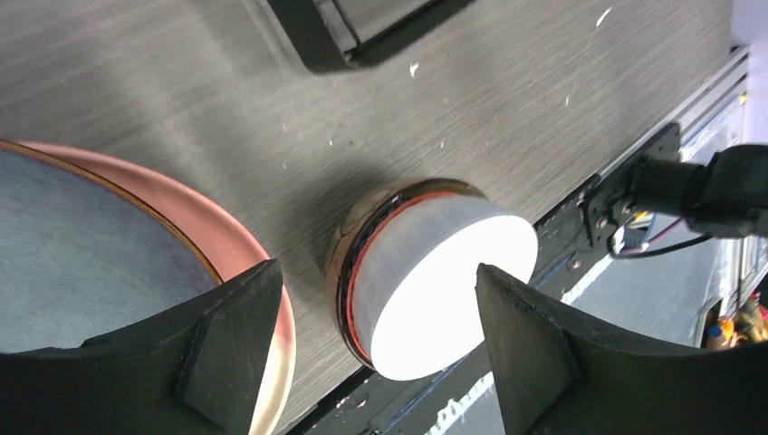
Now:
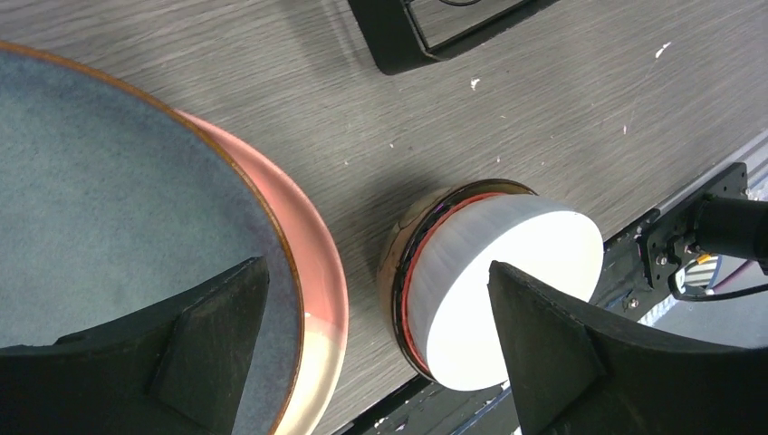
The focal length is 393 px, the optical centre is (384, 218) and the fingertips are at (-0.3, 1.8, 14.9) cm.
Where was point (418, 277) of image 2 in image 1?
[359, 286]
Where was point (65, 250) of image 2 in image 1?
out of view
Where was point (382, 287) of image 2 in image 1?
[328, 291]
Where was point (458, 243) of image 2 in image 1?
[394, 254]
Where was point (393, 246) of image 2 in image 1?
[335, 254]
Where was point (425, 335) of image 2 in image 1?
[369, 334]
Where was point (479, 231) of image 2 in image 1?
[413, 243]
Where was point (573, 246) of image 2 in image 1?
[509, 242]
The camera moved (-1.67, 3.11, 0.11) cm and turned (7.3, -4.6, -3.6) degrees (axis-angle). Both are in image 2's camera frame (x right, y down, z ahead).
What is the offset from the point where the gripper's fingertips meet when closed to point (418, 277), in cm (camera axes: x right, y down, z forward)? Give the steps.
In image 1: (359, 286)
Lens distortion: small
Without the rotation = (359, 286) rotated by (-7.3, 4.6, 3.6) degrees = (384, 338)
Parallax in y = 338 - 277 = 61 px
Pixels from centre = 338 - 218 = 120 px
Depth = (focal length * move down - pixels from centre * move ahead) / parallax = (393 * 3.11 - 120 * 0.11) / 61 = (1222.23 - 13.2) / 61 = 1209.03 / 61 = 19.8 cm
Right of the camera = (x - centre x) * depth / focal length = (418 - 384) * 19.8 / 393 = 1.7 cm
Down from the camera = (y - centre y) * depth / focal length = (277 - 218) * 19.8 / 393 = 3.0 cm
From the fingertips = (right, down, depth) - fingertips = (1.7, 3.0, 19.8) - (-0.3, 1.8, 14.9) = (2.0, 1.2, 4.9) cm
Would closing now pinch that exact spot? no
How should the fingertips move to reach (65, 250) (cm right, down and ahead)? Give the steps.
In image 1: out of view, so can't triangulate
Depth by eye ≈ 14.5 cm
Right of the camera = (x - centre x) * depth / focal length = (65 - 384) * 14.5 / 393 = -11.8 cm
Down from the camera = (y - centre y) * depth / focal length = (250 - 218) * 14.5 / 393 = 1.2 cm
From the fingertips = (right, down, depth) - fingertips = (-11.8, 1.2, 14.5) - (-0.3, 1.8, 14.9) = (-11.5, -0.6, -0.4) cm
Would closing now pinch that exact spot? no
